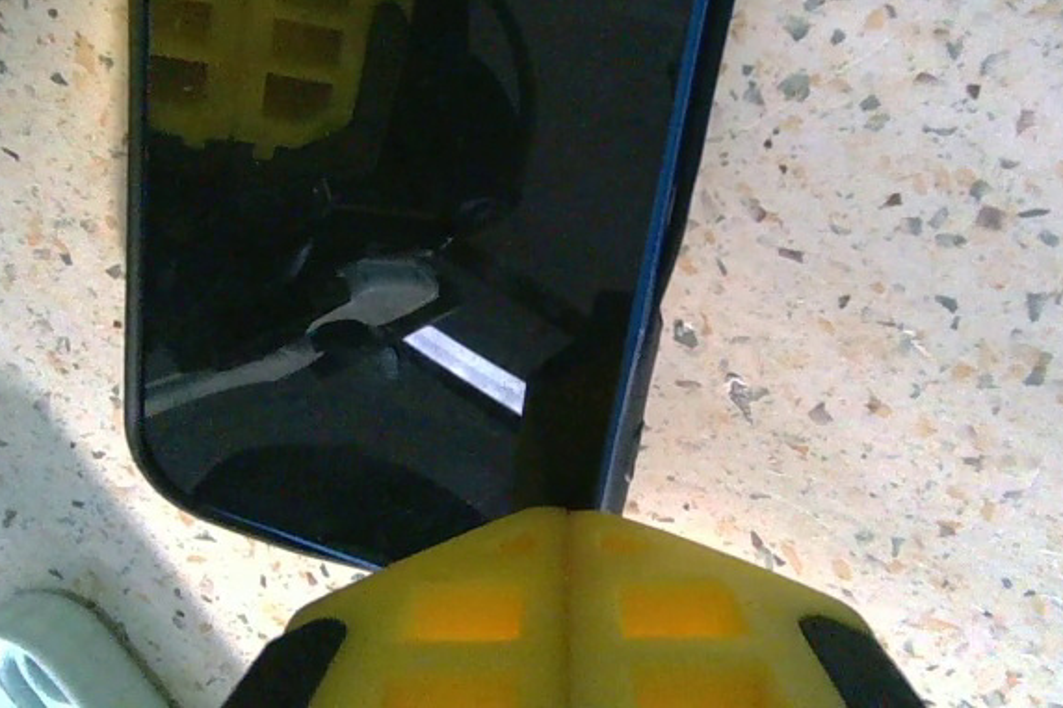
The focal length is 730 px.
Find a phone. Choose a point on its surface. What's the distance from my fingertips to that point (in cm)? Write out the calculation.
Where the fingertips would meet: at (569, 539), depth ≈ 9.3 cm
Phone: at (430, 38), depth ≈ 9.3 cm
Forward = object depth - fingertip depth = 9.3 - 9.3 = 0.0 cm
Right of the fingertips ≈ -1.8 cm
Down from the fingertips ≈ -6.4 cm
Straight-line distance = √(forward² + right² + down²) = √(0.0² + (-1.8)² + (-6.4)²) = 6.6 cm
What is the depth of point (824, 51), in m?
0.089
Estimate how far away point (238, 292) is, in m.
0.106
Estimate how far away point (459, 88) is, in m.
0.093
